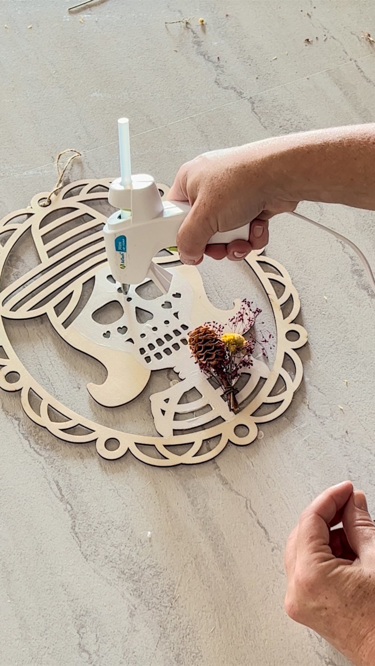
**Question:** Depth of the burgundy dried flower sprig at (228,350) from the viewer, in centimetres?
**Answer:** 98.5

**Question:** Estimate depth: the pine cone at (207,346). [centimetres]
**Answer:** 97.8

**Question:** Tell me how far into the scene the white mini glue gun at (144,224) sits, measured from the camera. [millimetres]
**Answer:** 890

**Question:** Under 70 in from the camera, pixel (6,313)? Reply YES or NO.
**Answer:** YES

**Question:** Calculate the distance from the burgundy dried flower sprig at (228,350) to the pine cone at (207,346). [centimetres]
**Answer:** 2.3

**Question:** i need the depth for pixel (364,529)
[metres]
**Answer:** 0.884

